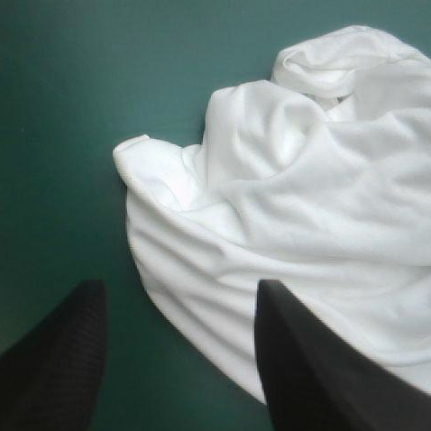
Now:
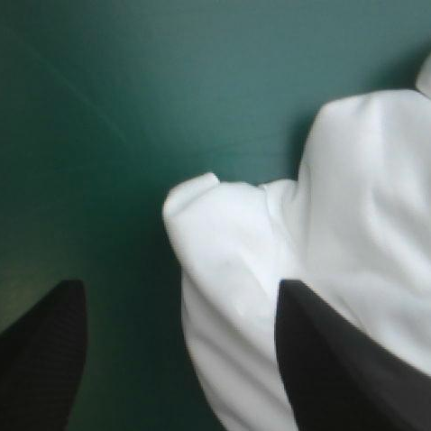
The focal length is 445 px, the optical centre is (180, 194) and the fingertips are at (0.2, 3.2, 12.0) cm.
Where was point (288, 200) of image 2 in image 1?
[196, 154]
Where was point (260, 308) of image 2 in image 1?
[174, 207]
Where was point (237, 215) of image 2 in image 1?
[161, 156]
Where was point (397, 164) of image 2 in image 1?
[250, 114]
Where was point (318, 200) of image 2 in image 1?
[212, 149]
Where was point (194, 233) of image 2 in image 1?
[132, 161]
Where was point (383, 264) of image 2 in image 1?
[244, 171]
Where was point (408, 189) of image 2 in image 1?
[256, 126]
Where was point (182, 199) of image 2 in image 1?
[125, 145]
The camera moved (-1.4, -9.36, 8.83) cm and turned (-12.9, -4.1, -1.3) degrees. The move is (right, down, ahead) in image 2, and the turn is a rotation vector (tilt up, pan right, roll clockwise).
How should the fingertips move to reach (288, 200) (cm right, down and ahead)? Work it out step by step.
In image 1: (196, 154)
Lens distortion: small
Without the rotation = (196, 154) rotated by (12.9, 4.1, 1.3) degrees = (232, 49)
Disparity in y = 49 − 200 = -151 px
Pixels from centre = 49 − 194 = -145 px
Depth = (focal length × move down − pixels from centre × move ahead) / disparity = (445 × (-9.36) − (-145) × 8.83) / (-151) = (-4165.2 − (-1280.35)) / (-151) = -2884.85 / (-151) = 19.1 cm
Right of the camera = (x − centre x) × depth / focal length = (288 − 180) × 19.1 / 445 = 4.6 cm
Down from the camera = (y − centre y) × depth / focal length = (200 − 194) × 19.1 / 445 = 0.3 cm
Offset = (right, down, depth) − fingertips = (4.6, 0.3, 19.1) − (0.2, 3.2, 12.0) = (4.4, -2.9, 7.1) cm
Between the fingers? no
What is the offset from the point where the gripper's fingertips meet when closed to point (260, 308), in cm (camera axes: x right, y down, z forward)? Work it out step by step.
In image 1: (174, 207)
Lens distortion: small
Without the rotation = (174, 207) rotated by (12.9, 4.1, 1.3) degrees = (207, 106)
Disparity in y = 106 − 308 = -202 px
Pixels from centre = 106 − 194 = -88 px
Depth = (focal length × move down − pixels from centre × move ahead) / disparity = (445 × (-9.36) − (-88) × 8.83) / (-202) = (-4165.2 − (-777.04)) / (-202) = -3388.16 / (-202) = 16.8 cm
Right of the camera = (x − centre x) × depth / focal length = (260 − 180) × 16.8 / 445 = 3.0 cm
Down from the camera = (y − centre y) × depth / focal length = (308 − 194) × 16.8 / 445 = 4.3 cm
Offset = (right, down, depth) − fingertips = (3.0, 4.3, 16.8) − (0.2, 3.2, 12.0) = (2.8, 1.1, 4.8) cm
Between the fingers? no
